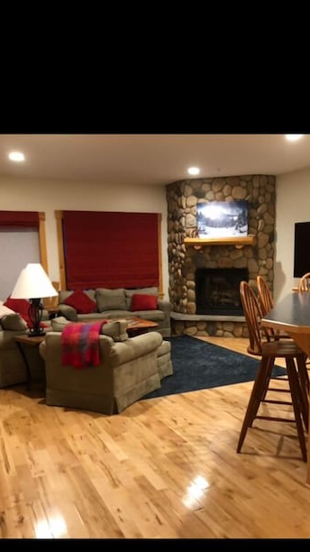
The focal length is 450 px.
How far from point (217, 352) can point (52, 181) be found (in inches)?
142

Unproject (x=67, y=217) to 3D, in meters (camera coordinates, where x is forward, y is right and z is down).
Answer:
(7.30, -1.35, -0.88)

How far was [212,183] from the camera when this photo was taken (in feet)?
23.7

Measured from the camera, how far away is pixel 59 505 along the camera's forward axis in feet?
7.56

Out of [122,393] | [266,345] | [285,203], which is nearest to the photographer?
[266,345]

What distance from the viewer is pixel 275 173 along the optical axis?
6935mm

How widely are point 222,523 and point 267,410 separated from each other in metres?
1.78

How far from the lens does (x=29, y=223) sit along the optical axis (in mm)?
7049

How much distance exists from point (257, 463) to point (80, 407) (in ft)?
5.98

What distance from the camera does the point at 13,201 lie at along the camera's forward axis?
6976 mm

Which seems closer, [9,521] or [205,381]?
[9,521]

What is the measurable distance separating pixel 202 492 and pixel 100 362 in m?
1.66

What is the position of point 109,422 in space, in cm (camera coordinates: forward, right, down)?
(359, -37, 119)

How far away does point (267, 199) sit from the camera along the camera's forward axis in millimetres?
6983

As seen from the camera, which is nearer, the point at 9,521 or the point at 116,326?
the point at 9,521

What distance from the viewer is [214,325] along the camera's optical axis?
7232 millimetres

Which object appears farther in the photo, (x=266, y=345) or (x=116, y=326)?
(x=116, y=326)

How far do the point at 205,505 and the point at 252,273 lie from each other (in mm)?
5252

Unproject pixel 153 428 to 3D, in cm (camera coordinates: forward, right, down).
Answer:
(340, -1, 118)

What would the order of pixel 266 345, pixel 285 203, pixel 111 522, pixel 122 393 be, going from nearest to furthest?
pixel 111 522
pixel 266 345
pixel 122 393
pixel 285 203

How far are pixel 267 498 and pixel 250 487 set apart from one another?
0.48 ft

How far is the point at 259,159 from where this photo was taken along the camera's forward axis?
19.2 feet

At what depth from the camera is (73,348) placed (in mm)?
3859
